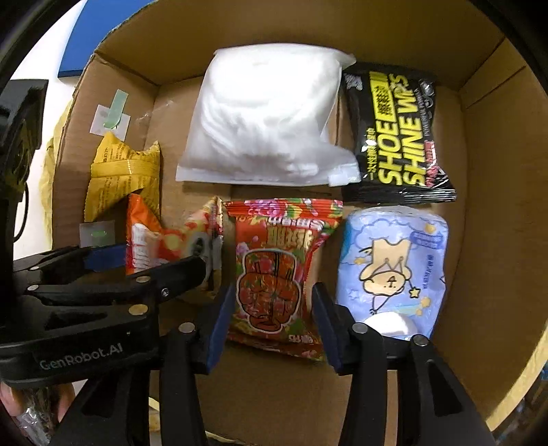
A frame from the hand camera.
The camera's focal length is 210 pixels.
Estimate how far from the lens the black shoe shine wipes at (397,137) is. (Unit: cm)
10.2 cm
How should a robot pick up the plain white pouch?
Pinch a loose edge gently and lift.
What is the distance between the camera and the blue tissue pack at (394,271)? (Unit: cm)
10.8 cm
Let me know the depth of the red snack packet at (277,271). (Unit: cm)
12.7 cm
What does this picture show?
A black gripper reaches into a brown cardboard box holding several packets and pouches in white, black, blue, red and yellow.
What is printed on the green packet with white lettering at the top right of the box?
The packet with white lettering at the top right is black, not green, and it has white characters printed on it.
